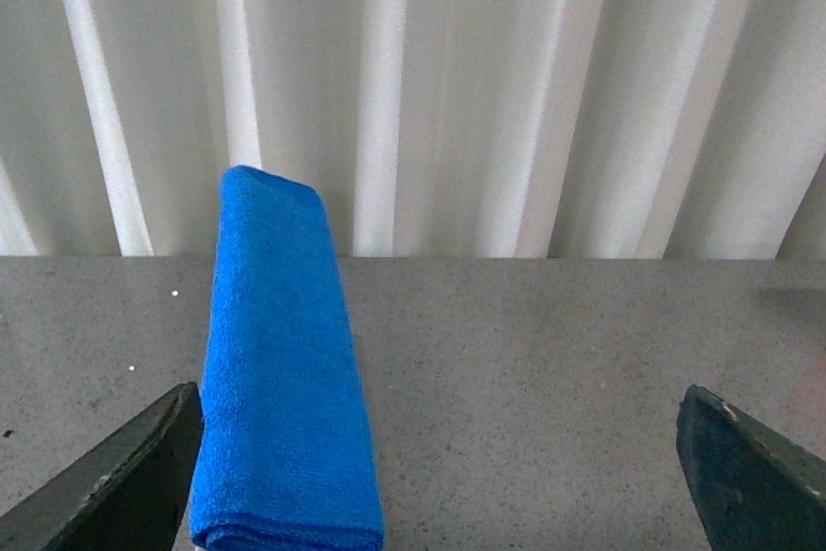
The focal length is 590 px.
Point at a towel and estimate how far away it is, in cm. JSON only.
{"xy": [285, 366], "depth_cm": 33.9}
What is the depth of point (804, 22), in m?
0.625
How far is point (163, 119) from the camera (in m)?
0.632
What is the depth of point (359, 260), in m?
0.724
